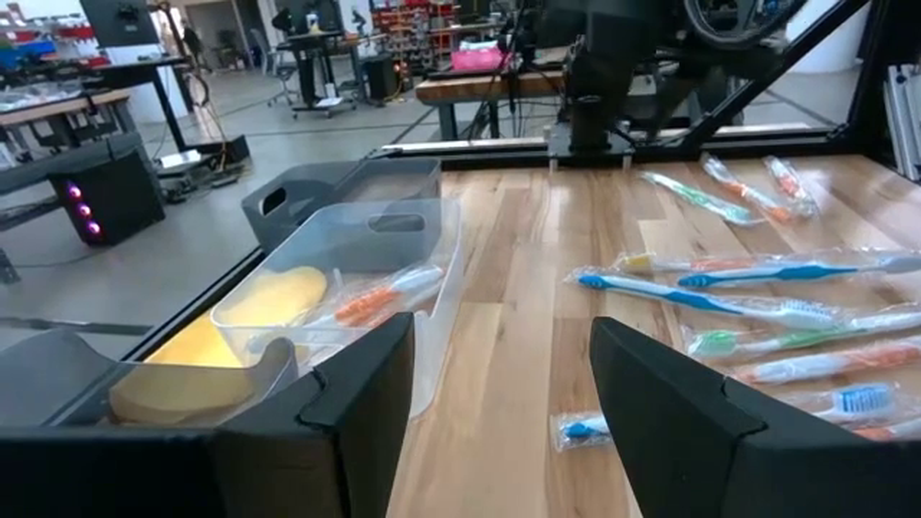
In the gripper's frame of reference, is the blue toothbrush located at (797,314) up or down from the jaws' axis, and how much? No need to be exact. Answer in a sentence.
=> The up/down move of the end effector in its own frame that lines it up with the blue toothbrush located at (797,314) is 9 centimetres down.
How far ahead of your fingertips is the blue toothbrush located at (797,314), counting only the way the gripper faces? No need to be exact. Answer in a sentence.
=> To be level with the blue toothbrush located at (797,314), the gripper must still advance 20 centimetres.
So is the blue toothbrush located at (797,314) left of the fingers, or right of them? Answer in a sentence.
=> Relative to the end effector, the blue toothbrush located at (797,314) falls on the right.
